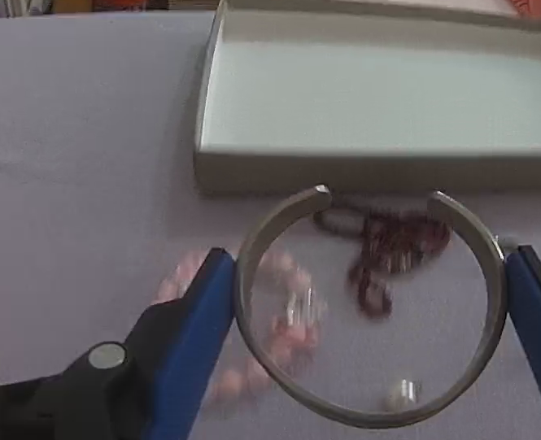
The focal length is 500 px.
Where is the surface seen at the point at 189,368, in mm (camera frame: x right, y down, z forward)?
(-15, 26, 85)

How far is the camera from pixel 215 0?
75.41 inches

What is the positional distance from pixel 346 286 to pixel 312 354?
43mm

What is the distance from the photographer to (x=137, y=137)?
327 mm

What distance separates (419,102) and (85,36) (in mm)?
304

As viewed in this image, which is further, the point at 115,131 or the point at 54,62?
the point at 54,62

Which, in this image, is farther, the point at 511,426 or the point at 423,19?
the point at 423,19

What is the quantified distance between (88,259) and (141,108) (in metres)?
0.133

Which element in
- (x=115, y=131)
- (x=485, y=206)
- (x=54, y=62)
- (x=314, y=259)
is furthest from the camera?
(x=54, y=62)

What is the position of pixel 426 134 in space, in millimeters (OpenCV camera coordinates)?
(109, -59, 334)

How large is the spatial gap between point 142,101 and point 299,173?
0.148 m

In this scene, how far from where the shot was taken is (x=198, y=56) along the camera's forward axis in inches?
15.66

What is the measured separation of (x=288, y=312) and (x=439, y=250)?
9.3cm

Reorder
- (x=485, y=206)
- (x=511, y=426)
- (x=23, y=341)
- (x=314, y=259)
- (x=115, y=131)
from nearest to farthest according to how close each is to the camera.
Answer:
(x=511, y=426) < (x=23, y=341) < (x=314, y=259) < (x=485, y=206) < (x=115, y=131)

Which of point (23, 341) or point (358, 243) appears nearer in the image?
point (23, 341)

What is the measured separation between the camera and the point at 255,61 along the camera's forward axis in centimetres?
38.9

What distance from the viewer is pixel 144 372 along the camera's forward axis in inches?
3.03

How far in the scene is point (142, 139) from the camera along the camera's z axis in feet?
1.070

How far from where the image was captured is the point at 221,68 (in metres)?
0.377

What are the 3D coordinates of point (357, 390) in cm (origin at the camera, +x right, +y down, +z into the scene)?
(3.6, 7.8, 21.5)

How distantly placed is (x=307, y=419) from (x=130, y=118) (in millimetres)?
234

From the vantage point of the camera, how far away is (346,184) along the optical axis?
284 mm

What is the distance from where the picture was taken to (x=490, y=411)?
204 millimetres
